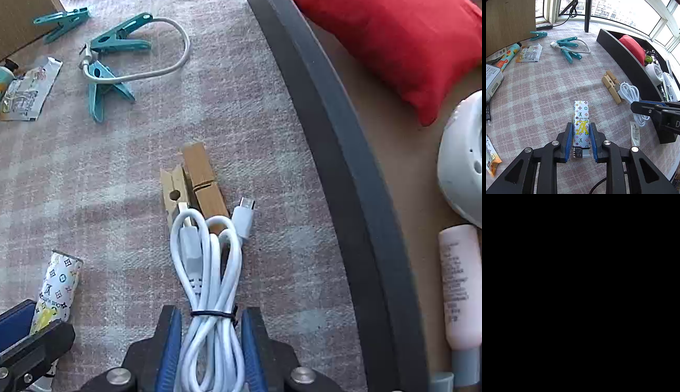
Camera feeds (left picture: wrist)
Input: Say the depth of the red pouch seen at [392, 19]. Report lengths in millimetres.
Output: 135 millimetres.
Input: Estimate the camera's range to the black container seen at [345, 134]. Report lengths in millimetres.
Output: 111 millimetres.
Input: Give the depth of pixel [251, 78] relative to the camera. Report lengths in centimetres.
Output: 18.6 centimetres.
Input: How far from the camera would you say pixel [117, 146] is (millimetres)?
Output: 184 millimetres.
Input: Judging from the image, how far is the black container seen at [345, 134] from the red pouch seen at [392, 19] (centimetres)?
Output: 8.4 centimetres.
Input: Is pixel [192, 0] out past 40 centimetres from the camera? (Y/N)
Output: N.
